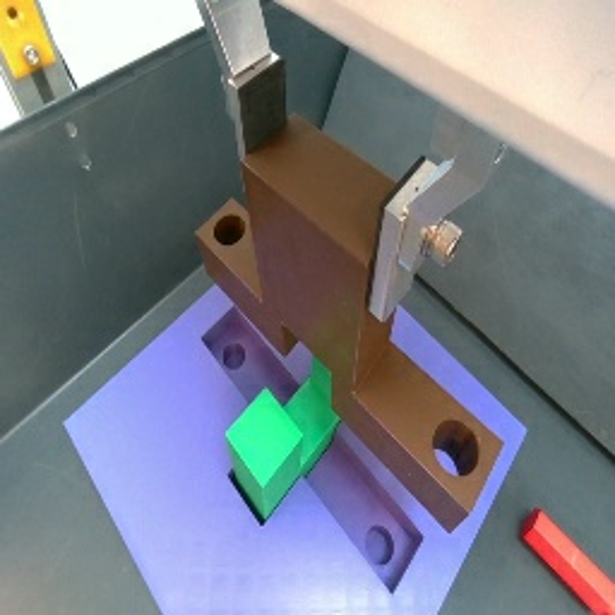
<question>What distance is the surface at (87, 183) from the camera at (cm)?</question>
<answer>Somewhere near 28 cm.</answer>
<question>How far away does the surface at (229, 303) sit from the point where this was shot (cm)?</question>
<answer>30 cm from the camera.</answer>
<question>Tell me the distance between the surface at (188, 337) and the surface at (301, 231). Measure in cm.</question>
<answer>18 cm</answer>
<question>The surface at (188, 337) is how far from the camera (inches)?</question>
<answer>About 11 in from the camera.</answer>
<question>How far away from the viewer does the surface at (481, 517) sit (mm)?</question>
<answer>Its depth is about 239 mm.</answer>
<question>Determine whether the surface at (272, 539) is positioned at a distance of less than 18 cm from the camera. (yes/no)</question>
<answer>No</answer>
